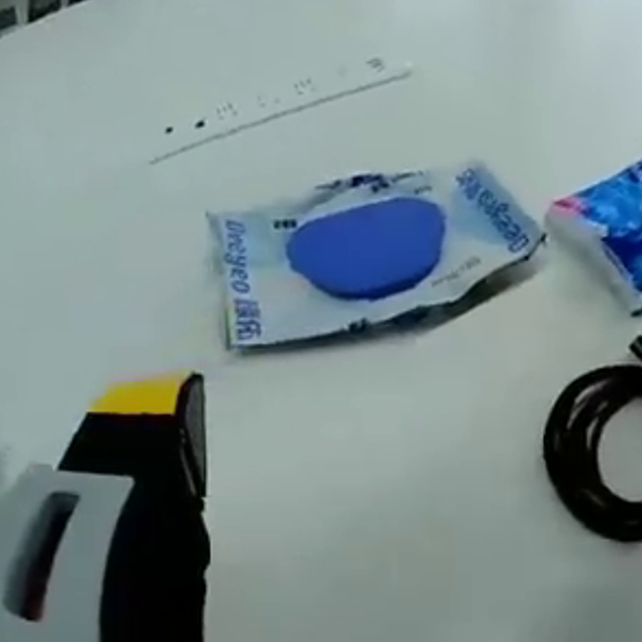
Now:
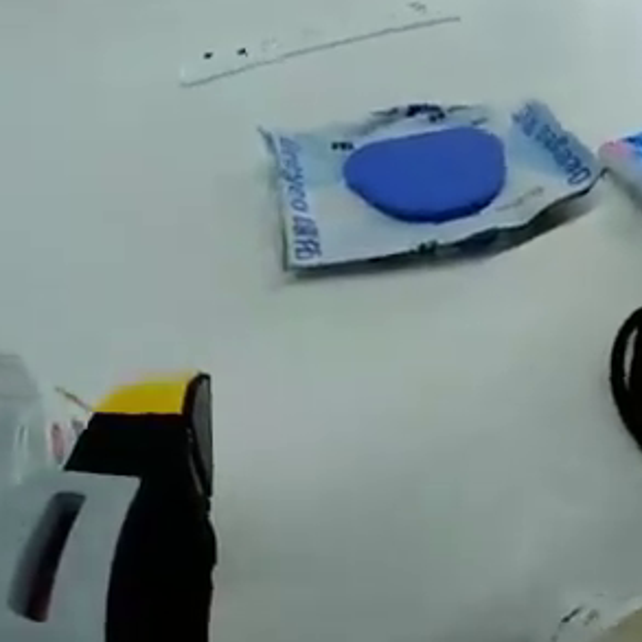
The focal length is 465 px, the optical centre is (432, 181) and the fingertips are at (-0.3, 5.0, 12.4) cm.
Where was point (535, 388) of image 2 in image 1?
[466, 463]
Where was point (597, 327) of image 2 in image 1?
[536, 399]
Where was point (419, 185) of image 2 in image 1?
[356, 262]
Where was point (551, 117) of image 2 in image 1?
[492, 181]
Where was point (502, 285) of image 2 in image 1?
[437, 361]
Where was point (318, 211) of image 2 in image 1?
[260, 292]
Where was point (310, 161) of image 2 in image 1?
[253, 241]
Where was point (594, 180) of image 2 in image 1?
[535, 247]
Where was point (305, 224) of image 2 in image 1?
[247, 305]
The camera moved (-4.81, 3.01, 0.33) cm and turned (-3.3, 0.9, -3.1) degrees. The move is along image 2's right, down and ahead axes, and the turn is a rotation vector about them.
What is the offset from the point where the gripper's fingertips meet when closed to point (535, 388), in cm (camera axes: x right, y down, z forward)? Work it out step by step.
In image 1: (466, 463)
Lens distortion: too large to triangulate
Estimated depth ≈ 22.2 cm
Right of the camera ≈ 5.4 cm
Down from the camera ≈ 10.9 cm
Offset = (right, down, depth) − fingertips = (5.4, 10.9, 22.2) − (-0.3, 5.0, 12.4) = (5.7, 5.9, 9.8) cm
Is that point where the fingertips would close? no
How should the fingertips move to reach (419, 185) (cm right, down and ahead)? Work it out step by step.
In image 1: (356, 262)
Lens distortion: small
Without the rotation = (356, 262) rotated by (3.3, -0.9, 3.1) degrees = (346, 230)
Disparity in x = 346 − 419 = -73 px
Pixels from centre = 346 − 432 = -86 px
Depth = (focal length × move right − pixels from centre × move ahead) ÷ disparity = (465 × (-4.81) − (-86) × 0.33) ÷ (-73) = (-2236.65 − (-28.38)) ÷ (-73) = -2208.27 ÷ (-73) = 30.3 cm
Right of the camera = (x − centre x) × depth ÷ focal length = (419 − 432) × 30.3 ÷ 465 = -0.8 cm
Down from the camera = (y − centre y) × depth ÷ focal length = (185 − 181) × 30.3 ÷ 465 = 0.3 cm
Offset = (right, down, depth) − fingertips = (-0.8, 0.3, 30.3) − (-0.3, 5.0, 12.4) = (-0.5, -4.7, 17.9) cm
Is that point where the fingertips would close? no
